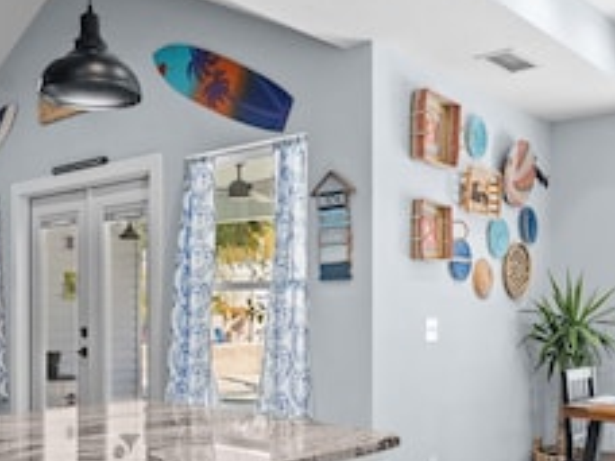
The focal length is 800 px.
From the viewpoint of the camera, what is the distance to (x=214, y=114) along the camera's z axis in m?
4.77

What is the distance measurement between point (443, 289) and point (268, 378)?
1.08 m

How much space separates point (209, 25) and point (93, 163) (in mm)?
1357

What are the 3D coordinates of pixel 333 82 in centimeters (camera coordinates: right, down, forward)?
(12, -74, 423)

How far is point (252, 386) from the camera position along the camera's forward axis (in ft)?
14.9

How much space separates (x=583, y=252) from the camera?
5.52 m

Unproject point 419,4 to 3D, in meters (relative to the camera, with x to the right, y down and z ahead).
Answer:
(0.48, -0.97, 3.65)

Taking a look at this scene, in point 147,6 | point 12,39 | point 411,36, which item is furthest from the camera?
point 12,39

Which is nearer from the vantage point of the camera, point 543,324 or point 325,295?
point 325,295

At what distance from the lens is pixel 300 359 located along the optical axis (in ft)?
13.5

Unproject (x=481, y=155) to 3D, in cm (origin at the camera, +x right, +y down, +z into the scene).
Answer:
(102, -43, 490)

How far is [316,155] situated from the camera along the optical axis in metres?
4.24

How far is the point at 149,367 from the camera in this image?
5.11 meters

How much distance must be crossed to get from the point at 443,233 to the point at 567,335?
49.9 inches

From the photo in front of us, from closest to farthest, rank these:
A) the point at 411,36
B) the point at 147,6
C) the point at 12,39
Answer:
the point at 411,36, the point at 147,6, the point at 12,39

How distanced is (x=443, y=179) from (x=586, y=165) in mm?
1563

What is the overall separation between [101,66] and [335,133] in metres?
1.65

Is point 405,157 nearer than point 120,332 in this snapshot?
Yes

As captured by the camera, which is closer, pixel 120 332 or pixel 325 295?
pixel 325 295

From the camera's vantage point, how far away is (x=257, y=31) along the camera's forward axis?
4.56m

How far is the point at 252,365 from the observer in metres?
4.55

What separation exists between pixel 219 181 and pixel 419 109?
1250 millimetres

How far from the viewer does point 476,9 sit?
3735 mm
